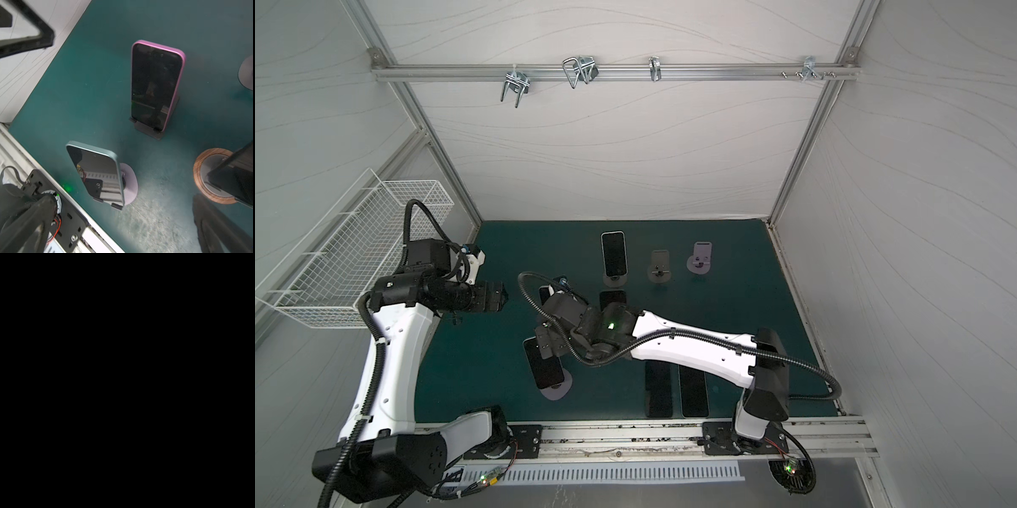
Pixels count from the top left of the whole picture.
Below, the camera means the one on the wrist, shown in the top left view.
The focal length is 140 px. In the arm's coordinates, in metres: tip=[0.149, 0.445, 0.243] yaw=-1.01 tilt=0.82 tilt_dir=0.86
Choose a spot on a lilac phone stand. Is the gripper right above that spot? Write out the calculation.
Lilac phone stand: at (129, 184)
Where the gripper would land: (153, 180)
Offset right in the image ≈ -0.052 m
Offset up in the image ≈ -0.006 m
Image right, in the arm's axes = (cos(yaw), sin(yaw)) = (cos(-1.01), sin(-1.01)) = (0.532, -0.847)
Image up, in the arm's axes = (-sin(yaw), cos(yaw)) = (0.847, 0.532)
Move = offset right × image right + offset up × image up = -0.052 × (0.532, -0.847) + (-0.006) × (0.847, 0.532) = (-0.033, 0.041) m
Target = tip + move = (0.149, 0.445) + (-0.033, 0.041) = (0.116, 0.486) m
Length of the move = √((-0.033)² + 0.041²) = 0.053 m
Lined up (within 0.02 m)? 0.053 ≥ 0.02, so no
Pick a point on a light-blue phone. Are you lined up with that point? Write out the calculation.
Light-blue phone: at (97, 175)
Where the gripper would land: (153, 180)
Offset right in the image ≈ -0.065 m
Offset up in the image ≈ 0.013 m
Image right, in the arm's axes = (cos(yaw), sin(yaw)) = (cos(-1.01), sin(-1.01)) = (0.532, -0.847)
Image up, in the arm's axes = (-sin(yaw), cos(yaw)) = (0.847, 0.532)
Move = offset right × image right + offset up × image up = -0.065 × (0.532, -0.847) + 0.013 × (0.847, 0.532) = (-0.024, 0.062) m
Target = tip + move = (0.149, 0.445) + (-0.024, 0.062) = (0.125, 0.507) m
Length of the move = √((-0.024)² + 0.062²) = 0.066 m
Lined up (within 0.02 m)? 0.066 ≥ 0.02, so no
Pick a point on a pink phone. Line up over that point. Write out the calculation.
Pink phone: at (154, 85)
Where the gripper would land: (153, 180)
Offset right in the image ≈ 0.022 m
Offset up in the image ≈ 0.131 m
Image right, in the arm's axes = (cos(yaw), sin(yaw)) = (cos(-1.01), sin(-1.01)) = (0.532, -0.847)
Image up, in the arm's axes = (-sin(yaw), cos(yaw)) = (0.847, 0.532)
Move = offset right × image right + offset up × image up = 0.022 × (0.532, -0.847) + 0.131 × (0.847, 0.532) = (0.123, 0.051) m
Target = tip + move = (0.149, 0.445) + (0.123, 0.051) = (0.272, 0.496) m
Length of the move = √(0.123² + 0.051²) = 0.133 m
Lined up already (within 0.02 m)? 0.133 ≥ 0.02, so no
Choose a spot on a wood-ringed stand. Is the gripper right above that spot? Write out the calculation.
Wood-ringed stand: at (198, 169)
Where the gripper would land: (153, 180)
Offset right in the image ≈ 0.088 m
Offset up in the image ≈ 0.022 m
Image right, in the arm's axes = (cos(yaw), sin(yaw)) = (cos(-1.01), sin(-1.01)) = (0.532, -0.847)
Image up, in the arm's axes = (-sin(yaw), cos(yaw)) = (0.847, 0.532)
Move = offset right × image right + offset up × image up = 0.088 × (0.532, -0.847) + 0.022 × (0.847, 0.532) = (0.065, -0.063) m
Target = tip + move = (0.149, 0.445) + (0.065, -0.063) = (0.214, 0.382) m
Length of the move = √(0.065² + (-0.063)²) = 0.091 m
Lined up (within 0.02 m)? 0.091 ≥ 0.02, so no
